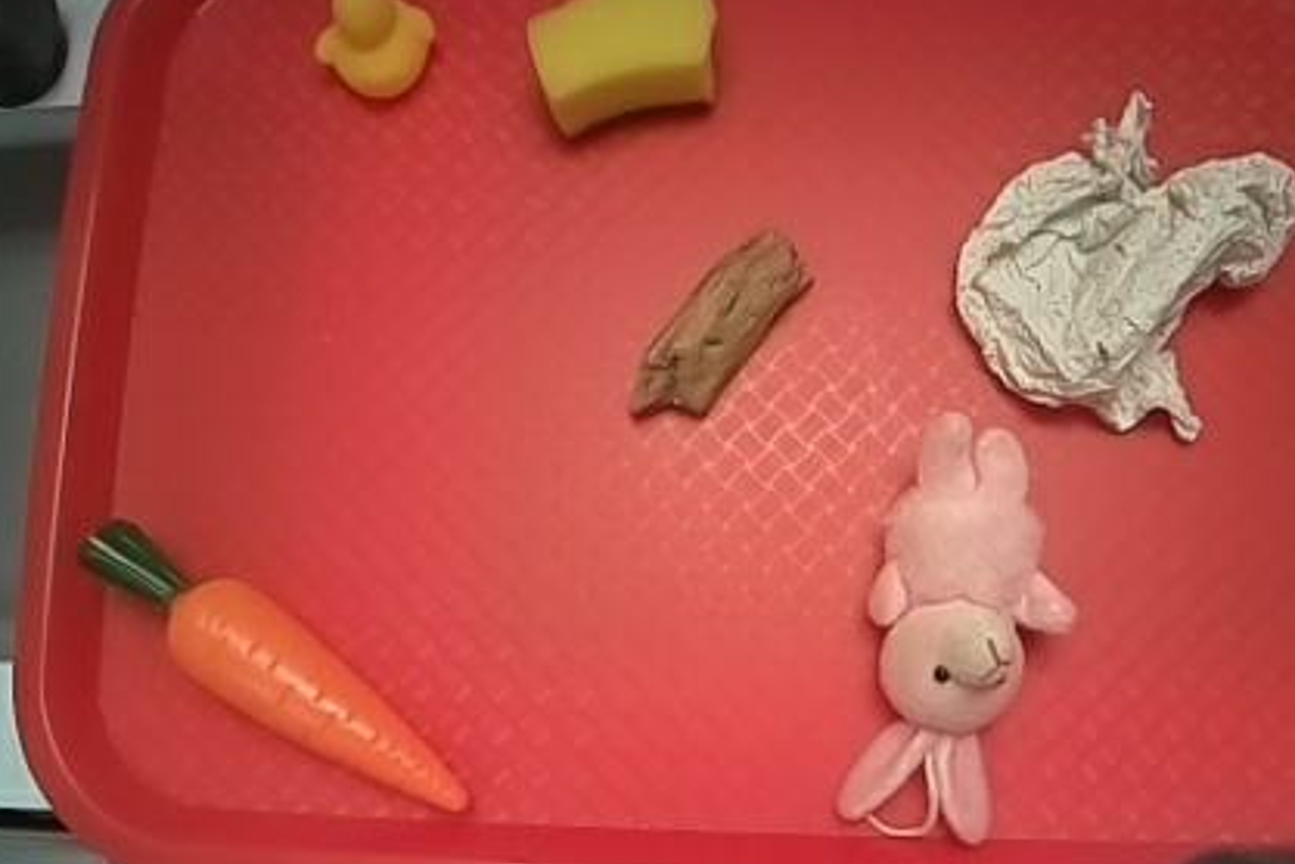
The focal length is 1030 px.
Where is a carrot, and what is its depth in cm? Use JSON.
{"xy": [290, 679], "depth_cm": 26.7}
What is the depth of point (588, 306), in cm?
30.0
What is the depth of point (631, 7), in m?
0.288
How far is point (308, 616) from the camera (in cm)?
29.3
